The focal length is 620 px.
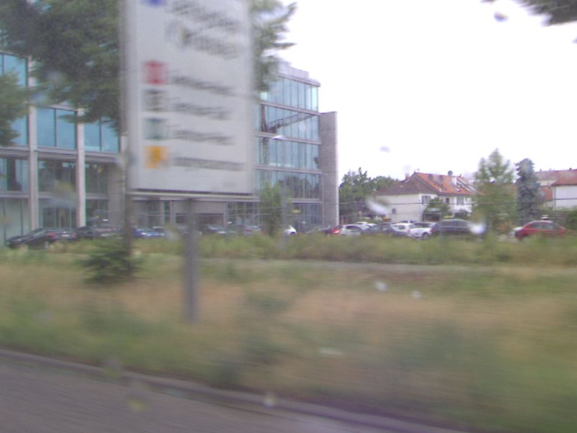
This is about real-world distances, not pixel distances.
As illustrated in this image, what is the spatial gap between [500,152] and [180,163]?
31635 millimetres

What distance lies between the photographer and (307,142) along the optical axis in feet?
245

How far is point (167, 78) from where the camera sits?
27.3ft

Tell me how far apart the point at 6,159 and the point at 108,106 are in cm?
4156

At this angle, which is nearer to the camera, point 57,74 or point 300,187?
point 57,74

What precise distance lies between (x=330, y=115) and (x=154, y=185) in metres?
71.9

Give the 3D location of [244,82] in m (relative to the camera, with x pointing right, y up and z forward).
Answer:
(-0.64, 1.94, 9.53)

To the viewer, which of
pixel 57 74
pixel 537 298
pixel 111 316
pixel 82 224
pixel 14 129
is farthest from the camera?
pixel 82 224

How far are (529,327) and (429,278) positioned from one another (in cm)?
529

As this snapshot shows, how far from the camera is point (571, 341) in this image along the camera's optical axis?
714cm

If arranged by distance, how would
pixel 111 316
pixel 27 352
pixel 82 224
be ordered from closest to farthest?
pixel 27 352 → pixel 111 316 → pixel 82 224

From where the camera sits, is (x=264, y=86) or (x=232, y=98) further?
(x=264, y=86)

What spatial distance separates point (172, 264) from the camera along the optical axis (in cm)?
1693

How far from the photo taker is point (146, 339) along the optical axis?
7.56m

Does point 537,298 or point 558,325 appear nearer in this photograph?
point 558,325

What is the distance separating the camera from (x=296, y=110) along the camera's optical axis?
239ft

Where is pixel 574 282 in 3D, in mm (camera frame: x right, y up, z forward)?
(5209, -1145, 10743)

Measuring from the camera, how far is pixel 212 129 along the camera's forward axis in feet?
29.4

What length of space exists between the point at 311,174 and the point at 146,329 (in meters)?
67.9

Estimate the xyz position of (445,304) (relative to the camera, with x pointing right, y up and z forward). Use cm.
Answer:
(265, -141, 1016)

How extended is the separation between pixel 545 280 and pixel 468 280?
1580 mm

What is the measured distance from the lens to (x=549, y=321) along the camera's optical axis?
26.4 feet

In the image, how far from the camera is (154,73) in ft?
27.0
